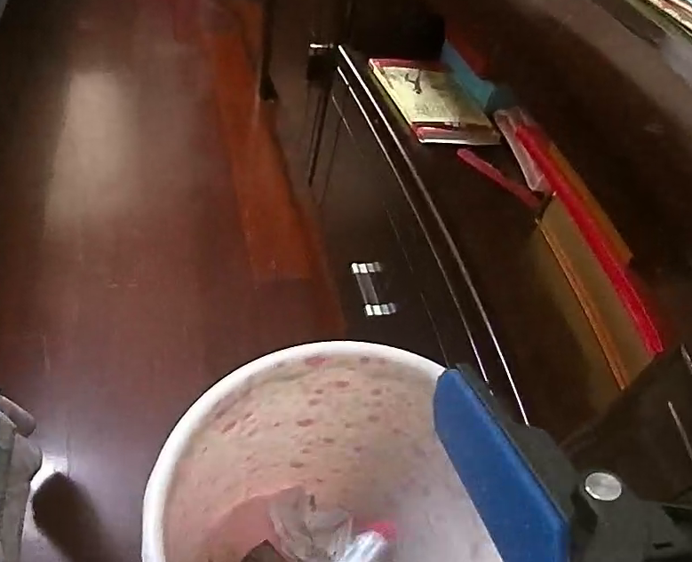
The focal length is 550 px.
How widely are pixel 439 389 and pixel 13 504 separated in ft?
1.095

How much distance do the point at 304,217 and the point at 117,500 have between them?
61.3 cm

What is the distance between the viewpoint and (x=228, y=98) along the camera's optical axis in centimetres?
124.0

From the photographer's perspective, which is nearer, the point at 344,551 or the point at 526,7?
the point at 526,7

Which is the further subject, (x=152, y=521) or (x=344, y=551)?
(x=344, y=551)

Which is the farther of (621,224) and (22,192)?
(22,192)

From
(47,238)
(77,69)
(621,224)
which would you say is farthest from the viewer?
(77,69)

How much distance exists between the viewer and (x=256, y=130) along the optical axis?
1173mm

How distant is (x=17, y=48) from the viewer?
1.214 meters

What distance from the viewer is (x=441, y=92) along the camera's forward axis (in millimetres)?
671

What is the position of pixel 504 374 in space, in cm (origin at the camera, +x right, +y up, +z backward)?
(13.2, -7.7, -43.1)

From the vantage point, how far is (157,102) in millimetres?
1176

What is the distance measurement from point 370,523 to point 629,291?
0.964ft

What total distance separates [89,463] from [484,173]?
614 mm

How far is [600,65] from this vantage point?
0.919 feet

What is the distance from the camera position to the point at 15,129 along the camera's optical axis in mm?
1011

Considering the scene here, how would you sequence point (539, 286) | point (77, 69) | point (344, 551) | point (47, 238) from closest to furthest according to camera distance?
point (344, 551)
point (539, 286)
point (47, 238)
point (77, 69)

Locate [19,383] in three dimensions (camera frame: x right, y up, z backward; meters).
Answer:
(-0.465, -0.165, -0.683)

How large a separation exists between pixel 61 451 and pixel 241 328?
0.335 metres

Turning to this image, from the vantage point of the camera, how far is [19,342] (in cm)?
72.4

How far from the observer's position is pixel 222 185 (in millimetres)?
1040

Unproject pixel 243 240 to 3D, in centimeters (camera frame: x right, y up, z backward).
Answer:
(-18.3, 7.3, -96.4)

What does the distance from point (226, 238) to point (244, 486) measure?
579mm
